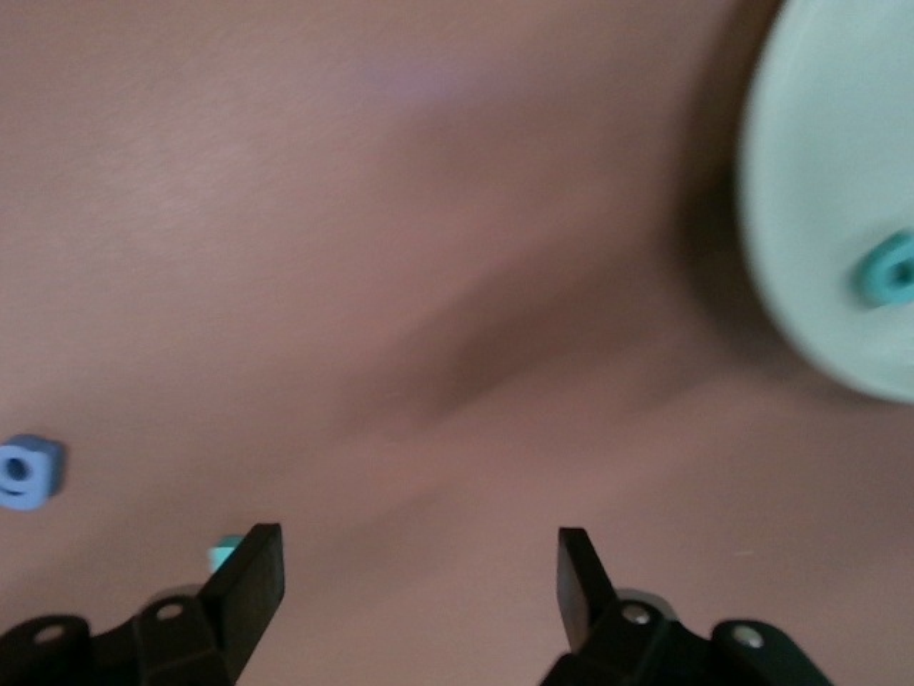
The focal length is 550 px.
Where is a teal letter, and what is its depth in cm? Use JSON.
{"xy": [889, 269], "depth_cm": 20.7}
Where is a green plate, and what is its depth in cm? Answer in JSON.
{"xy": [821, 186], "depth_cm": 19.8}
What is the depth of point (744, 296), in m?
0.217
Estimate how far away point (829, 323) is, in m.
0.210
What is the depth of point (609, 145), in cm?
19.5
